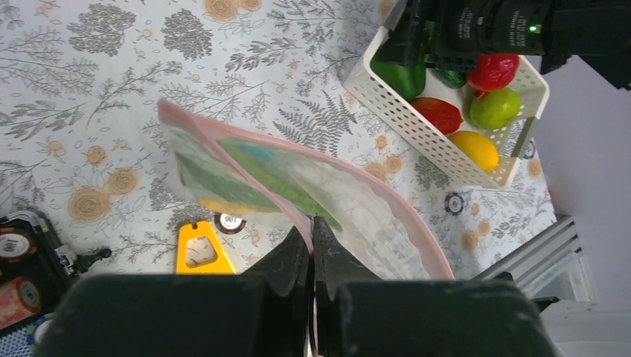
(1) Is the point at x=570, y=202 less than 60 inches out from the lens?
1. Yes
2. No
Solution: 1.
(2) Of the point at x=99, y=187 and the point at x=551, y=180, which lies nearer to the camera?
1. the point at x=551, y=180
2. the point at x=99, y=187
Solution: 2.
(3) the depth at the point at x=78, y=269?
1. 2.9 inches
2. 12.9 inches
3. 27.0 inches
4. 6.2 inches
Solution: 2.
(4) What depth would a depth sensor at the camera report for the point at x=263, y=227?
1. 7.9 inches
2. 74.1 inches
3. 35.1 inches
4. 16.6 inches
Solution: 4.
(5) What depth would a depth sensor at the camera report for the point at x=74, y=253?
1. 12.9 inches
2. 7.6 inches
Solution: 1.
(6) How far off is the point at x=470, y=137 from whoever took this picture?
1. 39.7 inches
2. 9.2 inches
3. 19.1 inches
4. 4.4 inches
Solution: 3.
